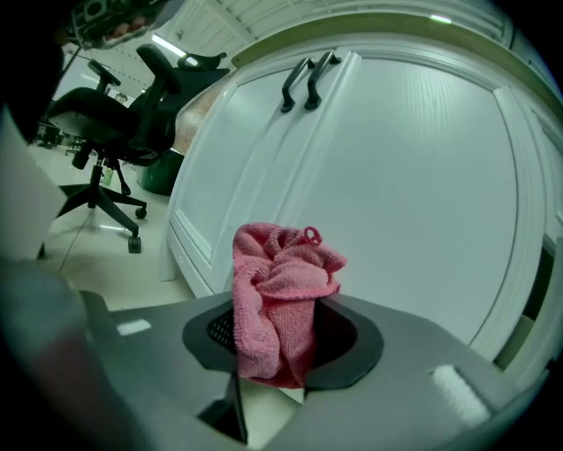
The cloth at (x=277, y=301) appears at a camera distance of 7.9 cm.
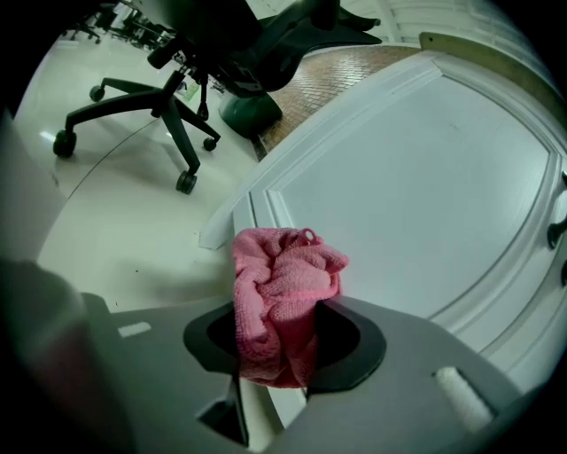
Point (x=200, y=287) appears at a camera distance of 25.4 cm.
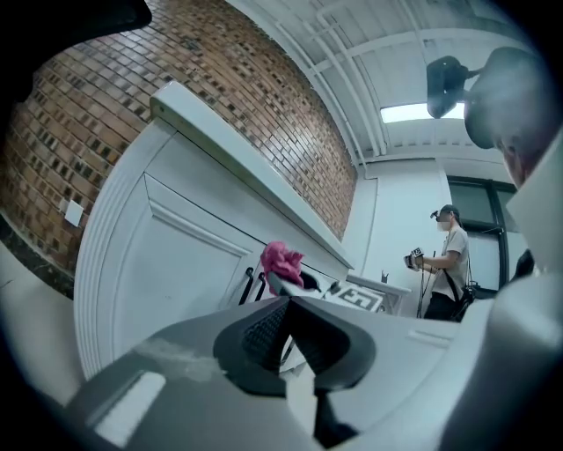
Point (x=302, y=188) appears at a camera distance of 110.3 cm.
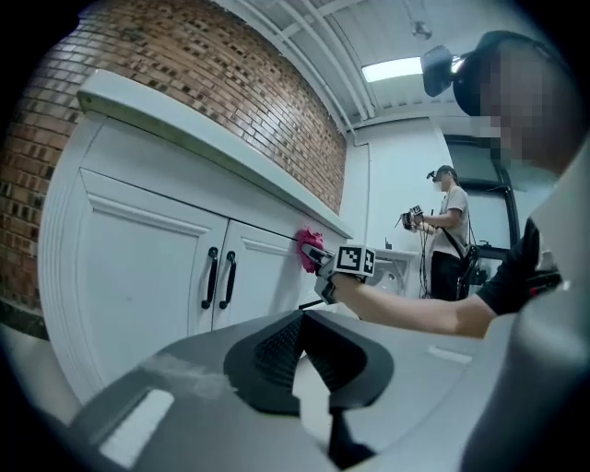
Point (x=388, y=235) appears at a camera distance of 140.0 cm.
